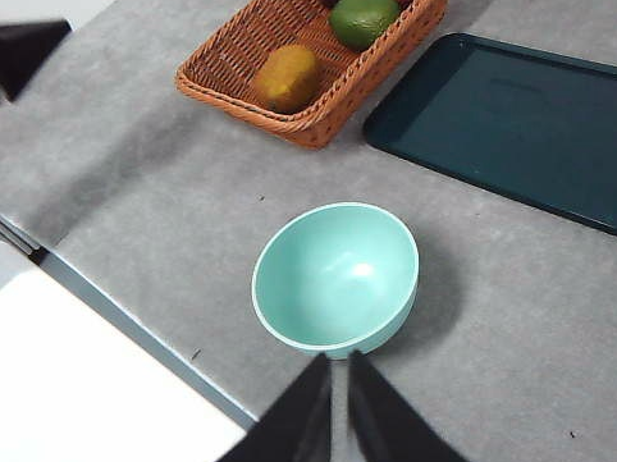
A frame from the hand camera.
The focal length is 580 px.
**Relative to the camera, is the bowl at (336, 277) farther off than the point at (213, 0)? (Y/N)**
N

**Need to know the nearer one: the point at (319, 129) or the point at (293, 22).**
The point at (319, 129)

**Depth-wise, how much farther is the point at (133, 147) than the point at (284, 128)?**
14.5 centimeters

**Find the depth of the point at (318, 160).**
54.5 centimeters

**I'd like the distance from the camera to the point at (108, 385).**
46.3 centimeters

**Roughly how far is the point at (213, 0) from the point at (108, 385) in the actual scene?**
53.8 centimeters

